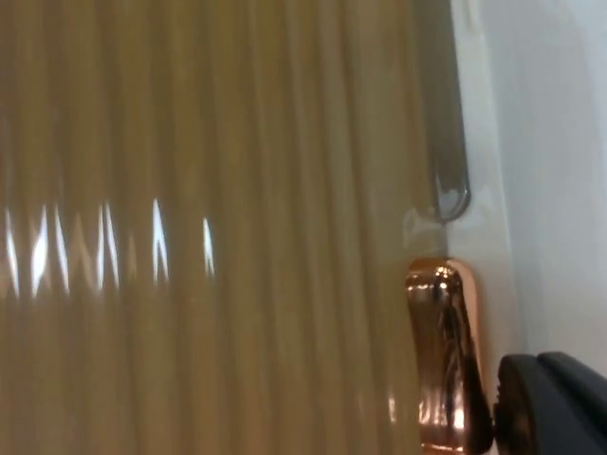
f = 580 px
Could you estimate how far the spot at (547, 442) is from the camera (centimeters)? Use a full sentence.
The estimated depth of the spot at (547, 442) from the camera is 11.3 centimeters.
